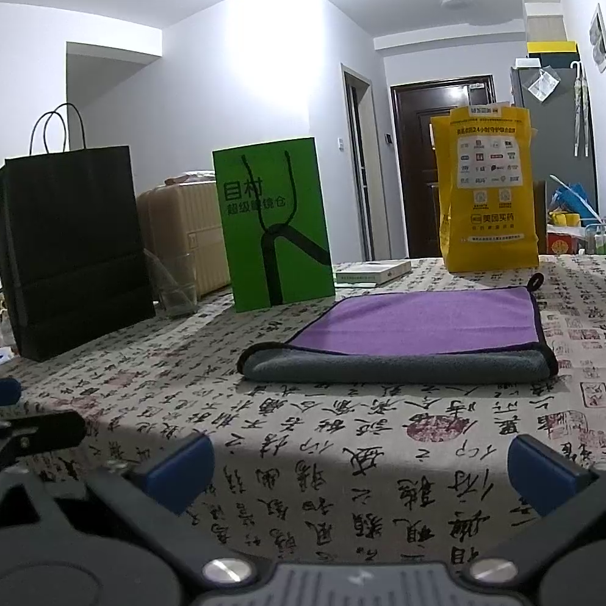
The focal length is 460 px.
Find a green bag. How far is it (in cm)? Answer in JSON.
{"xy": [271, 203], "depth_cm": 70.3}
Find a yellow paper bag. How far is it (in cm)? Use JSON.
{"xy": [481, 143], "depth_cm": 73.2}
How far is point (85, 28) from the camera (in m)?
2.314
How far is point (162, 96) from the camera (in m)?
3.230
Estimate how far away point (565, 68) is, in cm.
270.9
